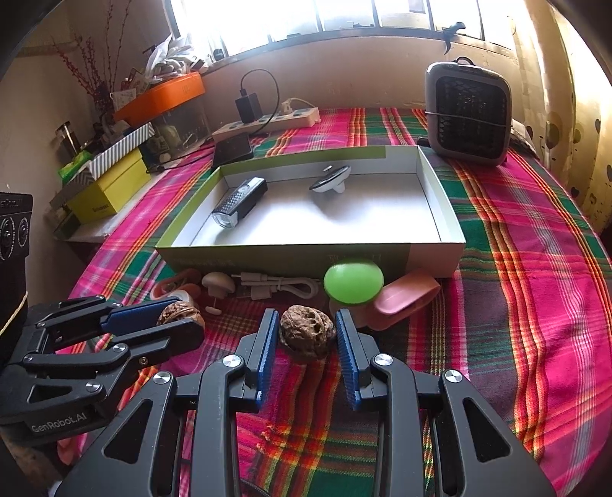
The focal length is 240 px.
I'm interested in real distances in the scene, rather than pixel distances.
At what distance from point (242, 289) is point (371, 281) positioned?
96 mm

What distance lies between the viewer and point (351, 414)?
0.342 ft

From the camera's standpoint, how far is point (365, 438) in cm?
9.3

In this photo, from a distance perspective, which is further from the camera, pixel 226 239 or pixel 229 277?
pixel 226 239

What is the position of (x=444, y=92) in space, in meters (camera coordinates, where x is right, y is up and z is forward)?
(0.168, 0.196, 0.191)

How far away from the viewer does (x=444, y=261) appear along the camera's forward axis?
133 millimetres

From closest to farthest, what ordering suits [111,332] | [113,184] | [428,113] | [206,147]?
[111,332] < [428,113] < [113,184] < [206,147]

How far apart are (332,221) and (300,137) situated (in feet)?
0.825

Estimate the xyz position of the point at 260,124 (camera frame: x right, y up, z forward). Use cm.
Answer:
(-9.5, 28.6, 44.7)

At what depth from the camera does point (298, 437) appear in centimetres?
10.0

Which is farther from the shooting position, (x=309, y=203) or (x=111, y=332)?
(x=309, y=203)

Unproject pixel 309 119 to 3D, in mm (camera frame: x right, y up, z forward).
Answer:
(10, 275, 415)

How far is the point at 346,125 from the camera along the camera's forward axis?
15.78 inches

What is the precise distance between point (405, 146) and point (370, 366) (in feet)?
0.739

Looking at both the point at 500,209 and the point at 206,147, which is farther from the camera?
the point at 206,147

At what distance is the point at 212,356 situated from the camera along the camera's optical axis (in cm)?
14.3

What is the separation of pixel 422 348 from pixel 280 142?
0.385 metres

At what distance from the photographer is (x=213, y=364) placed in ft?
0.248

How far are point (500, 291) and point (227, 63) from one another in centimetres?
76.7

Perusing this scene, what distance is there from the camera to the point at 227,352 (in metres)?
0.144

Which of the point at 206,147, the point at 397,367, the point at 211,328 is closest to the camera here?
the point at 397,367

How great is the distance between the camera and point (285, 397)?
4.61 inches
